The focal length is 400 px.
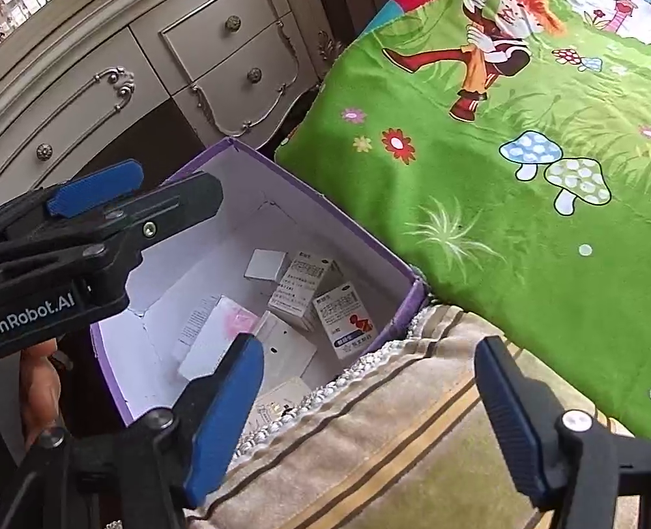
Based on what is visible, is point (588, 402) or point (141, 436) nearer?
point (141, 436)

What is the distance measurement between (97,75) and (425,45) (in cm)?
48.5

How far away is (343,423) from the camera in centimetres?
17.3

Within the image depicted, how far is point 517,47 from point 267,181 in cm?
33.0

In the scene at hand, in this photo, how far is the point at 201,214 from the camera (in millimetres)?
150

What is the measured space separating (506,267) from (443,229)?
0.056 metres

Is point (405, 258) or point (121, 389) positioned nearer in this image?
point (405, 258)

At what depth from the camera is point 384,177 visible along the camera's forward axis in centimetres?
31.3

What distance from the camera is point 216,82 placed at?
0.617 metres

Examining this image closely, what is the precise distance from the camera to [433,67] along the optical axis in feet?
1.189

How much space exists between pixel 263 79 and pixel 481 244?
571mm

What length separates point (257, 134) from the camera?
0.727m

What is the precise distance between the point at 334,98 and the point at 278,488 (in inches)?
12.67

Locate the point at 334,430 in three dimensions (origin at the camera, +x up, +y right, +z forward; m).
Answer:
(-0.075, 0.003, 0.171)

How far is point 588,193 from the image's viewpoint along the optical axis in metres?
0.255

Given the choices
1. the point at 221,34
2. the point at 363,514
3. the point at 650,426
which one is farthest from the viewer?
the point at 221,34

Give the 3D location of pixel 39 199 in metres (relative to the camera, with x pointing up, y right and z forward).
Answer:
(0.029, -0.146, 0.162)

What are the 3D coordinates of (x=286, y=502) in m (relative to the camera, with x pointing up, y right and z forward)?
(-0.099, -0.019, 0.146)

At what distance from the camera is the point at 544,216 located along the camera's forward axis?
0.846ft

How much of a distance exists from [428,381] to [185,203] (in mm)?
135

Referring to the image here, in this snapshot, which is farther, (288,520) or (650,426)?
(650,426)

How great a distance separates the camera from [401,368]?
20.1 centimetres

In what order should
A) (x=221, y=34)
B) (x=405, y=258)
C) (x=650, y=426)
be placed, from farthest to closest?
(x=221, y=34)
(x=405, y=258)
(x=650, y=426)
